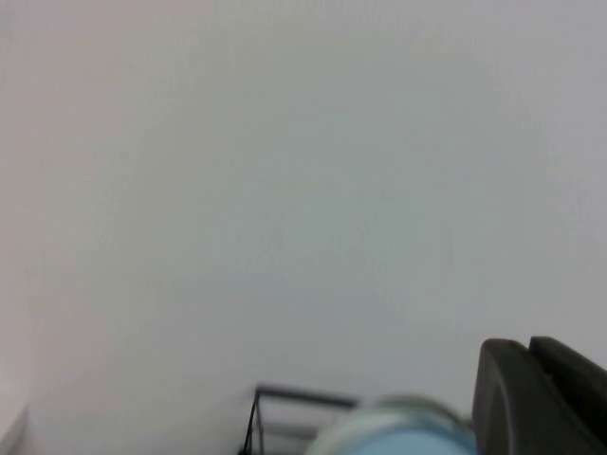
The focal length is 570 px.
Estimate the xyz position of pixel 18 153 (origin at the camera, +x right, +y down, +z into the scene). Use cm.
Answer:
(-27.6, -8.1, 56.6)

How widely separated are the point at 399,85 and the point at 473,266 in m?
0.21

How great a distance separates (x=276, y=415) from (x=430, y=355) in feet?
0.65

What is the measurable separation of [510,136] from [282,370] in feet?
1.17

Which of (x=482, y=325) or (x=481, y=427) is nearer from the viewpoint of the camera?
(x=481, y=427)

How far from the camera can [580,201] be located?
61.1cm

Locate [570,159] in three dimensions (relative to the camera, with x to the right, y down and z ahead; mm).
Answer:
(278, -78, 595)

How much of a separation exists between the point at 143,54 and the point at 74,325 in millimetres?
299

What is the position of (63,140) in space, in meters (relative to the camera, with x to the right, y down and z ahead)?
(-0.232, -0.093, 0.564)

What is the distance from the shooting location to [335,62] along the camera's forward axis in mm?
552

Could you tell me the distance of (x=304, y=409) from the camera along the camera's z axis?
0.70m

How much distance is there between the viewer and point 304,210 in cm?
60.0

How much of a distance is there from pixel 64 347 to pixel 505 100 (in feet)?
1.76

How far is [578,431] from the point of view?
0.255 feet

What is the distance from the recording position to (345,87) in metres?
0.56

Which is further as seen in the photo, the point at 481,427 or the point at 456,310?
the point at 456,310

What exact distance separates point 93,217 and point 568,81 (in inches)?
19.53

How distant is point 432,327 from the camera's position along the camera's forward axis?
25.64 inches

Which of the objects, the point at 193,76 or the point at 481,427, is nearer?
the point at 481,427

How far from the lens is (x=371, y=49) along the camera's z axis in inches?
21.67

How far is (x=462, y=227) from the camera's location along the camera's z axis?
61.6 centimetres
